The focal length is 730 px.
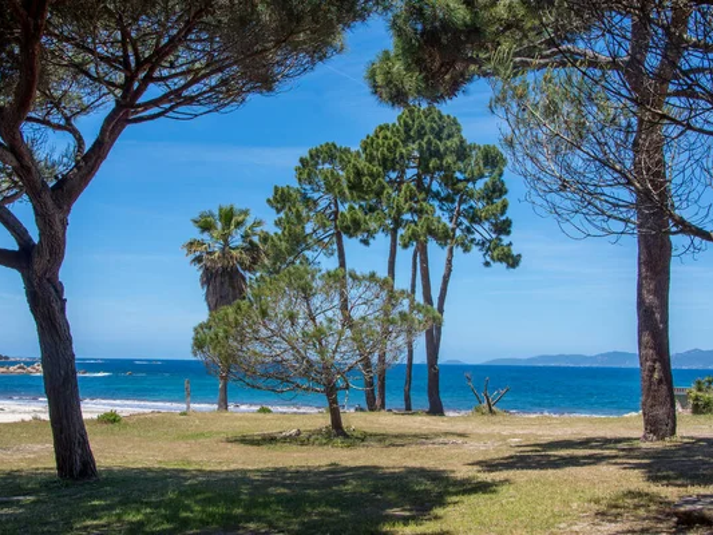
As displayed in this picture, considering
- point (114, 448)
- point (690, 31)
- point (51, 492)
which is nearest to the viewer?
point (690, 31)

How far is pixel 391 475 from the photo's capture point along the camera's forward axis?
996cm

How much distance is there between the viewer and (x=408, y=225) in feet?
83.4

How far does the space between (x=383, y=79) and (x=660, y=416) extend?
8.91 meters

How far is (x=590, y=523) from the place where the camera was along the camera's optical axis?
6.07 meters

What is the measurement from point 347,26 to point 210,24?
2003 millimetres

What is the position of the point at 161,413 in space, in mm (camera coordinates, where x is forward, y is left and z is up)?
(23793, 6398, -4798)

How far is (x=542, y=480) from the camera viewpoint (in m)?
8.34

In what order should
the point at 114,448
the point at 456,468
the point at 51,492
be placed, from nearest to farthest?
the point at 51,492, the point at 456,468, the point at 114,448

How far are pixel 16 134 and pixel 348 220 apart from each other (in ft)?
54.2

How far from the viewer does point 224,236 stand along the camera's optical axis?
31804 mm

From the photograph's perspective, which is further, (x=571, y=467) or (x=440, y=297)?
(x=440, y=297)

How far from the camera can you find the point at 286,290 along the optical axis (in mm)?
15994

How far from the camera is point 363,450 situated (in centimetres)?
1513

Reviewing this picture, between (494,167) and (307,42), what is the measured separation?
17.2 metres

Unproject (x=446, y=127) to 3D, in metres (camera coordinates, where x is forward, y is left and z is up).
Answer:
(27.32, -3.35, 5.22)

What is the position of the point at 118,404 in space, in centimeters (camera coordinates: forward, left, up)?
(5168, 1696, -976)

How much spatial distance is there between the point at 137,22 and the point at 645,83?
22.7 feet

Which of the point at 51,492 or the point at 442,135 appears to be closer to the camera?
the point at 51,492

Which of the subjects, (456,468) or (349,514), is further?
(456,468)

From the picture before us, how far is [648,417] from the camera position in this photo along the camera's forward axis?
1285 centimetres

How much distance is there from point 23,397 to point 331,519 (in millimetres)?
57633

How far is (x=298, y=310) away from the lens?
634 inches
